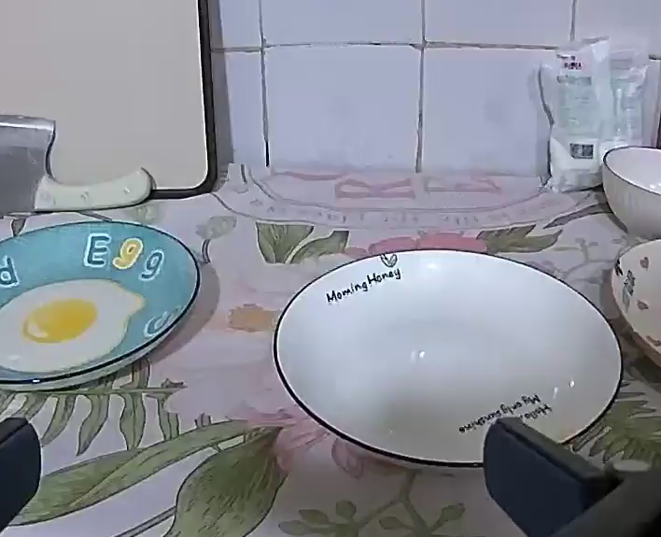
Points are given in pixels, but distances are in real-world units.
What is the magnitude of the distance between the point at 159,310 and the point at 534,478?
374mm

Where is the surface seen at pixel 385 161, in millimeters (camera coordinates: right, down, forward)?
(56, -108, 698)

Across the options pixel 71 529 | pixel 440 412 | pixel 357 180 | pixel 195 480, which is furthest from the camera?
pixel 357 180

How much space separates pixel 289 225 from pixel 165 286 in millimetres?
145

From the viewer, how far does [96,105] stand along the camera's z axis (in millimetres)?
610

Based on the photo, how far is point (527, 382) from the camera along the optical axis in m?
0.402

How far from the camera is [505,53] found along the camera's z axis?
2.108ft

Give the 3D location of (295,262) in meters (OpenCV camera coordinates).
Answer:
(-0.027, -0.005, 0.541)

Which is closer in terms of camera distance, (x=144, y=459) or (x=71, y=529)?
(x=71, y=529)

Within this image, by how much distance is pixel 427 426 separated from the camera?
0.374 m

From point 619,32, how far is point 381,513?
1.751ft

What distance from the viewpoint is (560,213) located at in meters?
0.619

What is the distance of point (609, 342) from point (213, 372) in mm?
242

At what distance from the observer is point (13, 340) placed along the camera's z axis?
1.436ft

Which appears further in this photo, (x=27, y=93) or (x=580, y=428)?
(x=27, y=93)

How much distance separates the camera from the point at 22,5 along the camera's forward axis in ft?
1.873

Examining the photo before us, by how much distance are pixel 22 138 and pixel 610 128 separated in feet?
1.854

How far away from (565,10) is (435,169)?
8.26 inches

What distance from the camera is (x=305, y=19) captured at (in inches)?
24.66

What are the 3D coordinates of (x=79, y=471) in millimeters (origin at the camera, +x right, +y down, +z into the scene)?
(-133, 110, 348)

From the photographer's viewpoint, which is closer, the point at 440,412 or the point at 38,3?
the point at 440,412

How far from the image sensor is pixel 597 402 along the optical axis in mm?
357

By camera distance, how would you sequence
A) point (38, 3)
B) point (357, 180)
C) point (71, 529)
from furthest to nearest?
1. point (357, 180)
2. point (38, 3)
3. point (71, 529)
